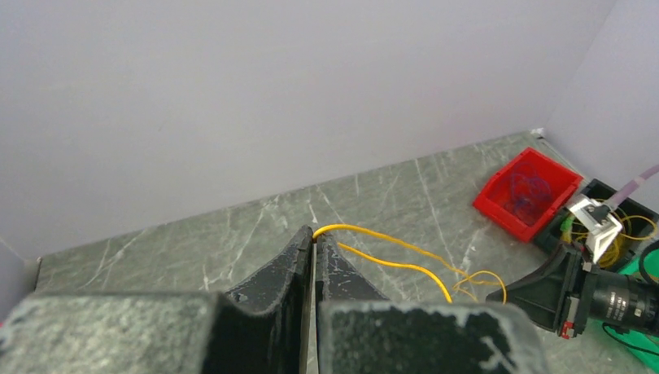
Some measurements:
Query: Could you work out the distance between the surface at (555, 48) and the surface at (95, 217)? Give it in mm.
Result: 966
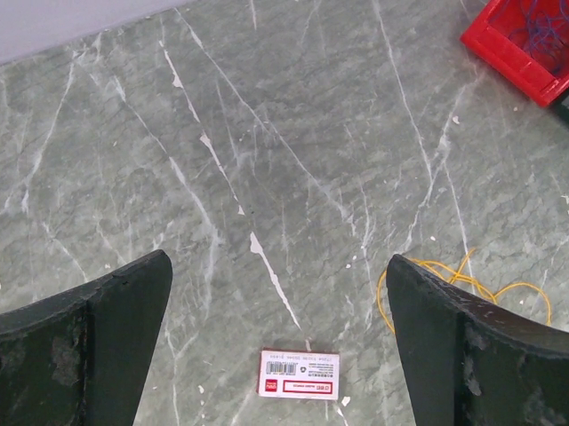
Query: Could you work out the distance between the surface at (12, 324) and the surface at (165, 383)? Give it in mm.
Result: 290
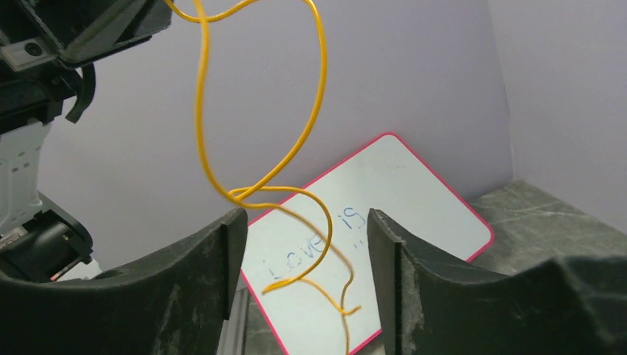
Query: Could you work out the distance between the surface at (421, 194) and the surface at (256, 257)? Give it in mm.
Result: 339
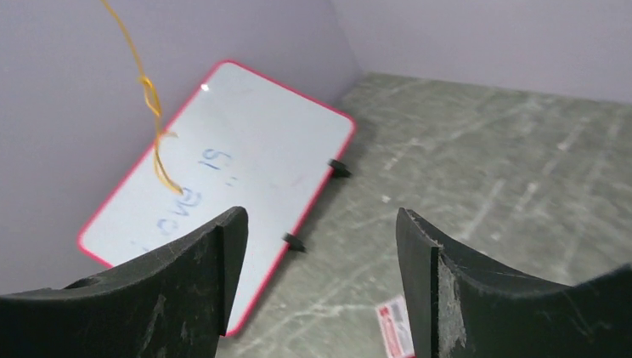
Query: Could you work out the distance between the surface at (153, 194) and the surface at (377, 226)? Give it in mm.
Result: 373
